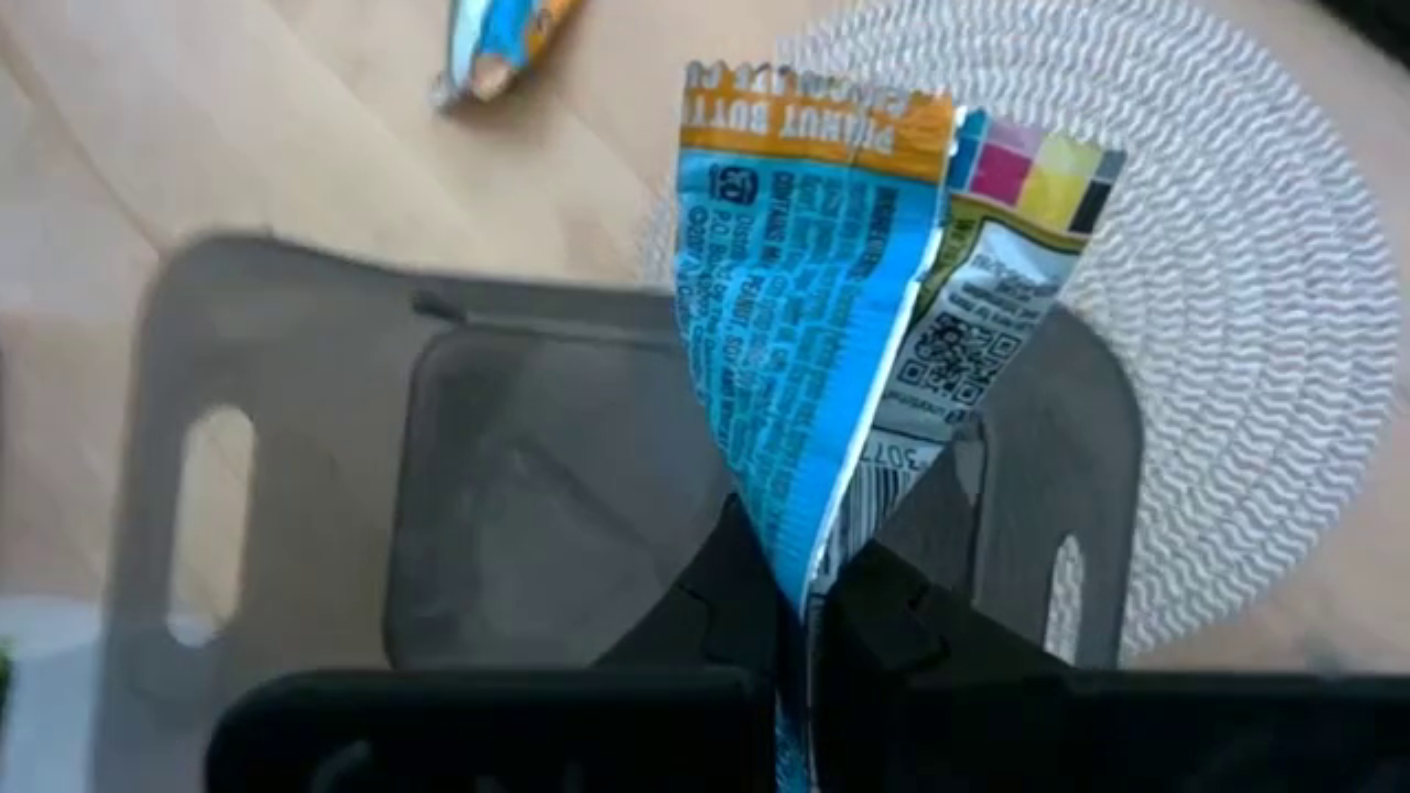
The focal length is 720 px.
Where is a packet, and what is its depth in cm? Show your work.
Pixel: (809, 177)
Endpoints: (764, 546), (823, 76)
Span in pixels = sqrt((823 - 764)**2 + (546 - 76)**2) = 474 px
Actual span ~ 5.3 cm
Depth = focal length * actual span / span in pixels = 720 * 5.3 / 474 = 8.1 cm
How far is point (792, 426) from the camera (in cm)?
8.1
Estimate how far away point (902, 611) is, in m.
0.068
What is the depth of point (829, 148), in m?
0.080
